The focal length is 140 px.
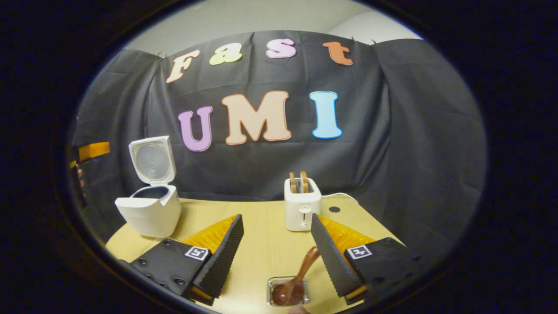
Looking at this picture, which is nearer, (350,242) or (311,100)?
(350,242)

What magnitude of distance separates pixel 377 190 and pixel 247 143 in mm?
891

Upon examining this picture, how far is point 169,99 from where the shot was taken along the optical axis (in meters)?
0.685

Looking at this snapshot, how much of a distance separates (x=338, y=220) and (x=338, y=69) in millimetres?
949

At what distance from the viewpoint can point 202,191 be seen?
815mm

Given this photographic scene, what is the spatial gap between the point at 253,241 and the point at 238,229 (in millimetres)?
371

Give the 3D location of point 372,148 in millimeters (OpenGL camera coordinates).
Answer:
(553, 80, -695)

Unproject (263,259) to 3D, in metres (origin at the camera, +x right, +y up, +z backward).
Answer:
(-0.049, -0.340, -0.322)

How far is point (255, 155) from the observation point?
0.766m

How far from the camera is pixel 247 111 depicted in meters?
0.710

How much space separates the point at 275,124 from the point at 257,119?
0.325 ft

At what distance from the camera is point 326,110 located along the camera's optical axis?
0.696m

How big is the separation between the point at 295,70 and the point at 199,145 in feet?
2.542

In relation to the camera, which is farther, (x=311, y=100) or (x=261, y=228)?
(x=311, y=100)

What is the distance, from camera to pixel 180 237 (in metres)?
0.357

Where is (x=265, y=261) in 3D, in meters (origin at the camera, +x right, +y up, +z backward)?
(-0.042, -0.343, -0.310)

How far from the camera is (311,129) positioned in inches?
28.64

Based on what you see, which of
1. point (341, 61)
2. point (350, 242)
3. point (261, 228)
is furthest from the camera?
point (341, 61)

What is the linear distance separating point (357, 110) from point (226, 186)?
0.940m

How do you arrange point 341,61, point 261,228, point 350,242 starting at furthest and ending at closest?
point 341,61
point 261,228
point 350,242

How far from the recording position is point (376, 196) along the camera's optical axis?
2.451 ft

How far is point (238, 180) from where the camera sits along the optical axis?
798 mm

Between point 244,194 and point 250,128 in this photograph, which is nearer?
point 250,128
